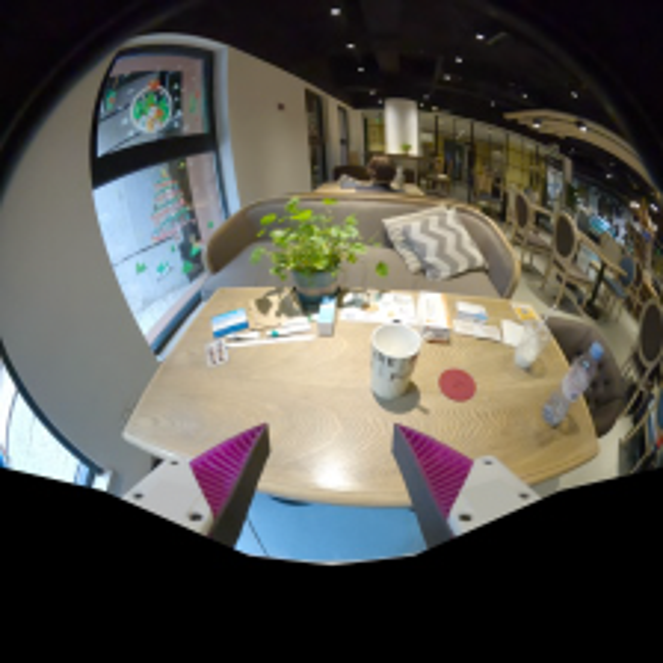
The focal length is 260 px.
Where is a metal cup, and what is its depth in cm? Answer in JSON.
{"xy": [395, 362], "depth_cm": 42.5}
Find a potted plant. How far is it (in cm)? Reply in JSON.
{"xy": [321, 250], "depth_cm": 63.4}
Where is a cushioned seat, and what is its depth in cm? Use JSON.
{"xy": [401, 279], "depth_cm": 129.8}
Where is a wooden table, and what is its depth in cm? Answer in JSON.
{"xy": [297, 439], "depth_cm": 44.3}
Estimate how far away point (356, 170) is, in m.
3.43
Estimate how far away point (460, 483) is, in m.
0.08
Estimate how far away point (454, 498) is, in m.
0.07
